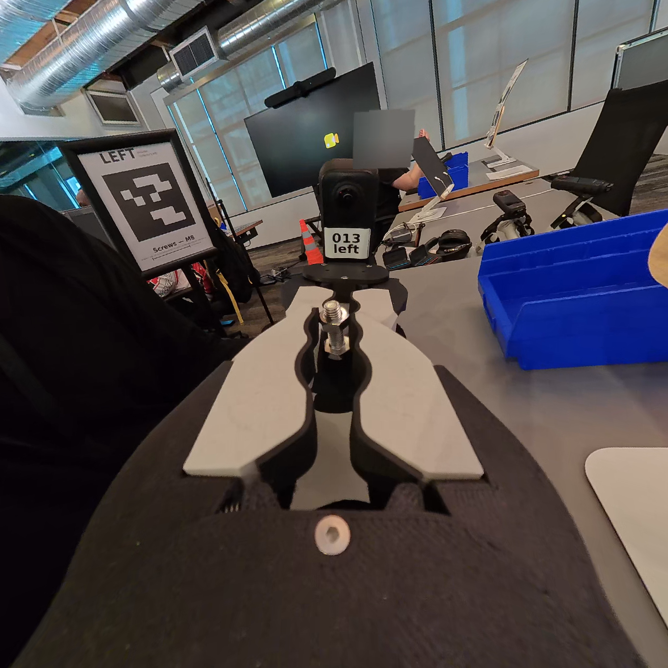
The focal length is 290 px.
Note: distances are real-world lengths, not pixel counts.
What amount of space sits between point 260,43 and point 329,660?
230.38 inches

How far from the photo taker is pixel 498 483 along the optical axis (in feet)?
0.206

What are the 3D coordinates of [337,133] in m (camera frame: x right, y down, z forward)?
(0.035, -2.410, 3.482)

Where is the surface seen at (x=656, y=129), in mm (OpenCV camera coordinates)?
(890, -564, 807)

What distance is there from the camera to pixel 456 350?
0.433 metres

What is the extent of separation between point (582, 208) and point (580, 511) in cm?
86.0

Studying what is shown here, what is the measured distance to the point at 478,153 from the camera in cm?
416.6

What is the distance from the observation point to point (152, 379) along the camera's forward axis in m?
0.353

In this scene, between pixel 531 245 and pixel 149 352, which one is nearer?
pixel 149 352

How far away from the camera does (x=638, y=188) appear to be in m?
2.904

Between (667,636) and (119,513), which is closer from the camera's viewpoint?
(119,513)

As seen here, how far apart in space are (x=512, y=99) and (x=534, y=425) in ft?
17.279

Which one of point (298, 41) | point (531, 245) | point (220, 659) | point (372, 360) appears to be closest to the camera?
point (220, 659)

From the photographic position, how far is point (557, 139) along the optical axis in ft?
12.778

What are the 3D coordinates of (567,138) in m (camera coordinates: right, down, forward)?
(3.096, -2.597, 3.863)

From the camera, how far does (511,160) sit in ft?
6.559

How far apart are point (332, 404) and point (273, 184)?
175.51 inches

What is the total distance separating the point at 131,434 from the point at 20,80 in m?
5.477

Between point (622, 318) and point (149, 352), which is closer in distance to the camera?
point (622, 318)

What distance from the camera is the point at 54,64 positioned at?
10.370 ft

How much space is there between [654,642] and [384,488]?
236mm

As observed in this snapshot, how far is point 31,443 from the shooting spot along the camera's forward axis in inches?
9.58

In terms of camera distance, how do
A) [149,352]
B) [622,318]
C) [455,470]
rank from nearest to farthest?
1. [455,470]
2. [622,318]
3. [149,352]
